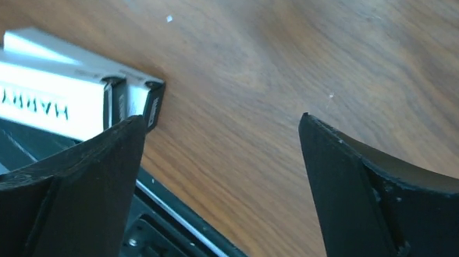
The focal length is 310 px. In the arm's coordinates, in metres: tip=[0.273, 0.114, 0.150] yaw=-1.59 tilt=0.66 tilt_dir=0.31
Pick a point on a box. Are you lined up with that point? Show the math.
Box: pixel (74, 102)
Spot straight below the gripper: (260, 65)
Error right in the image ≈ -0.149 m
Error up in the image ≈ -0.026 m
Image right, in the arm's axes = (cos(yaw), sin(yaw)) = (cos(-1.59), sin(-1.59)) = (-0.019, -1.000)
Image up, in the arm's axes = (-sin(yaw), cos(yaw)) = (1.000, -0.019)
Move = error right × image right + error up × image up = -0.149 × (-0.019, -1.000) + (-0.026) × (1.000, -0.019) = (-0.023, 0.149) m
Goal = tip + move = (0.273, 0.114) + (-0.023, 0.149) = (0.250, 0.263) m
Distance to move = √((-0.023)² + 0.149²) = 0.151 m
Lined up (within 0.02 m)? 0.151 ≥ 0.02, so no
